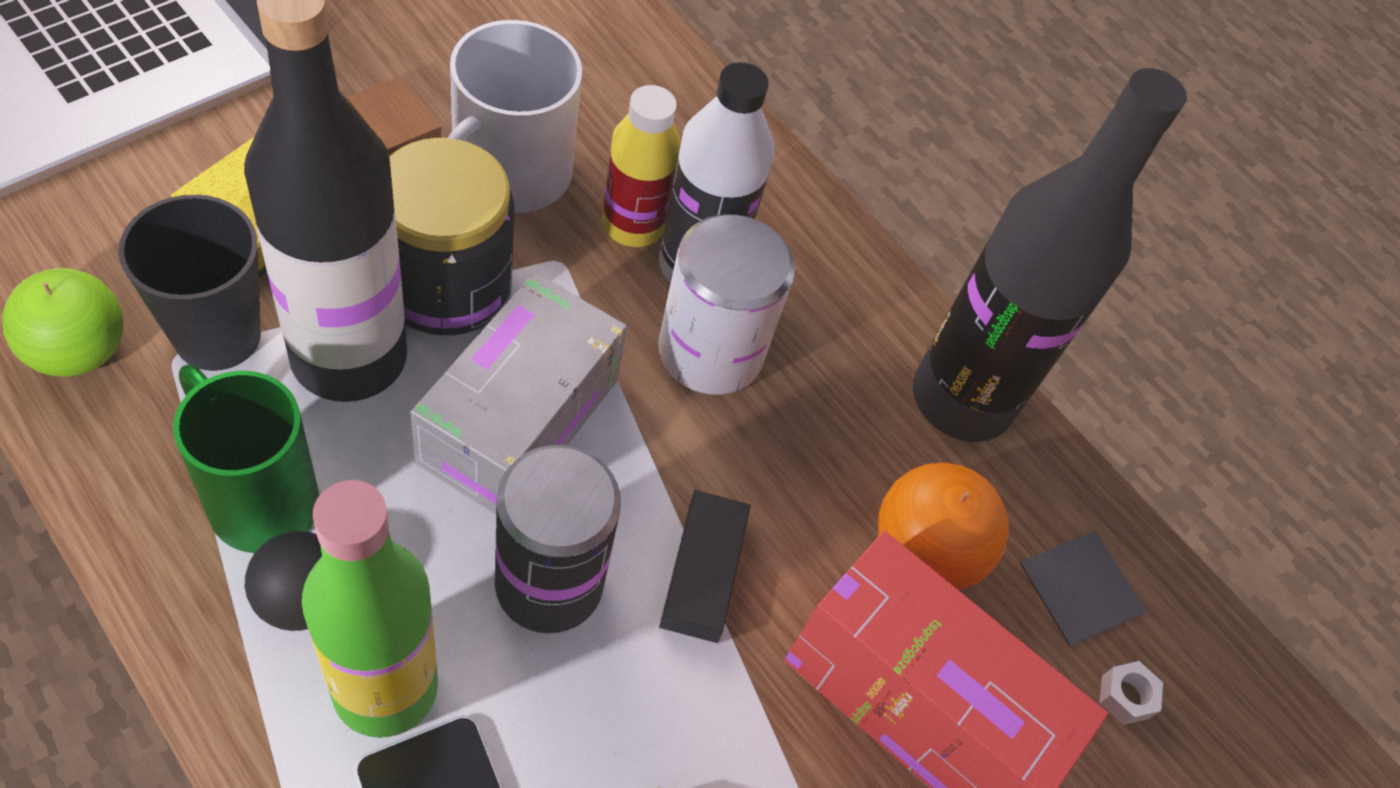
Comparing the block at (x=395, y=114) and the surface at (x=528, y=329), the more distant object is the block at (x=395, y=114).
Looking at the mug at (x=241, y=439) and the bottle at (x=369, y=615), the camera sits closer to the bottle.
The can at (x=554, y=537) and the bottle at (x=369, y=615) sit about 11 centimeters from each other.
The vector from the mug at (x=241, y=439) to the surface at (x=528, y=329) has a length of 18 centimeters.
